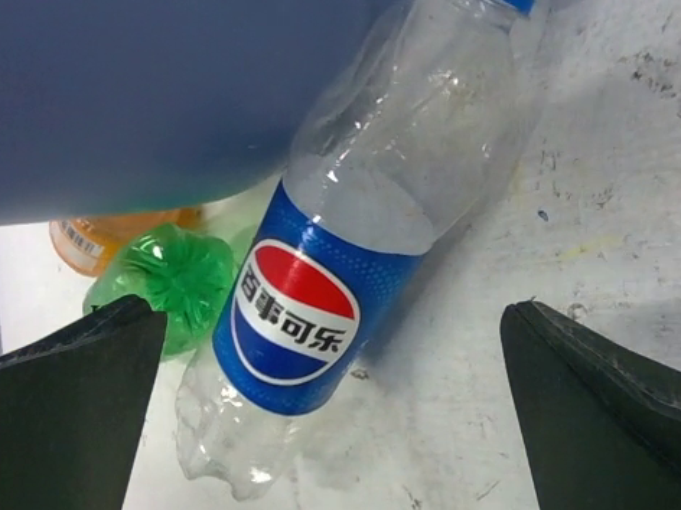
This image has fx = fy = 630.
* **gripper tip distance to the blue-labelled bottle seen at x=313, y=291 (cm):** 4.9
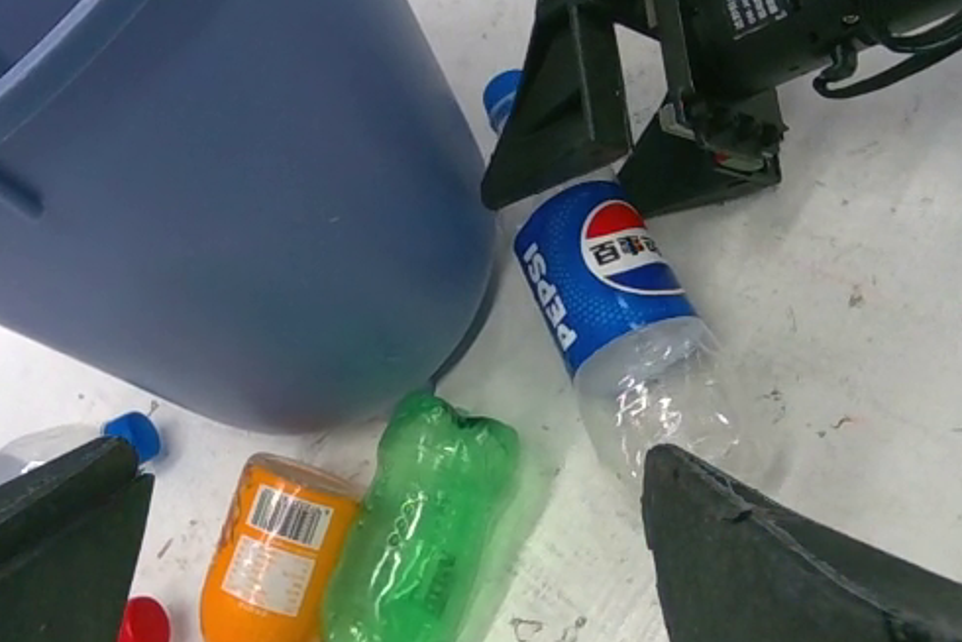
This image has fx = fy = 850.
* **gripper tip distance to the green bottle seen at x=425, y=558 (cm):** 21.7
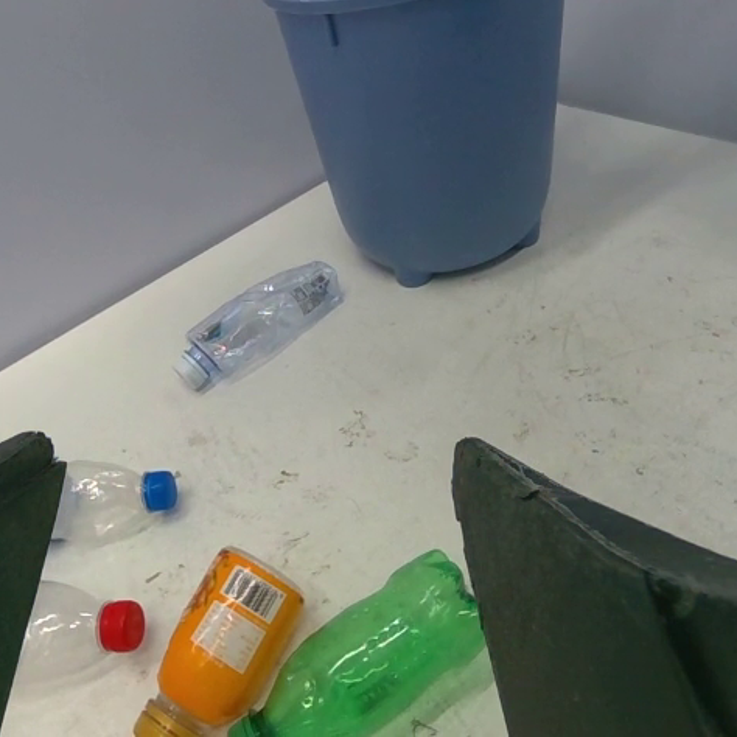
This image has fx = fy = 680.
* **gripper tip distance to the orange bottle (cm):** 26.7
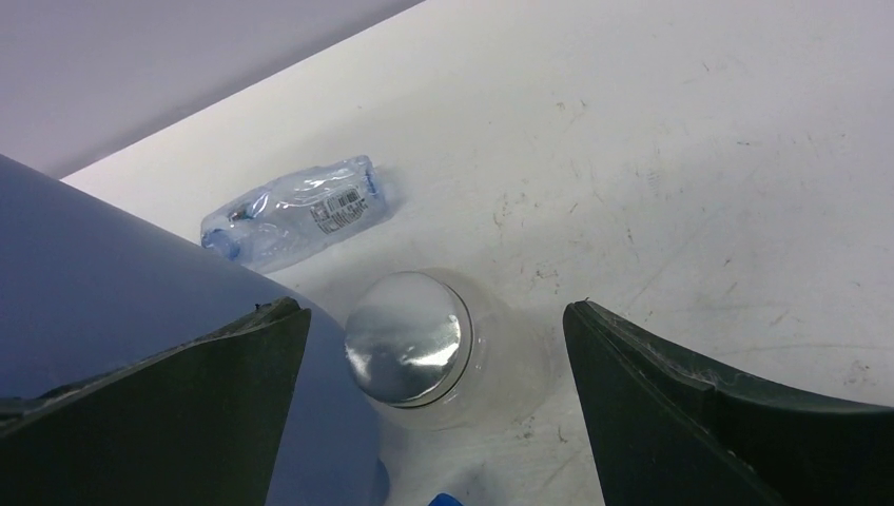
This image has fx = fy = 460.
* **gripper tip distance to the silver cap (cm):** 3.4
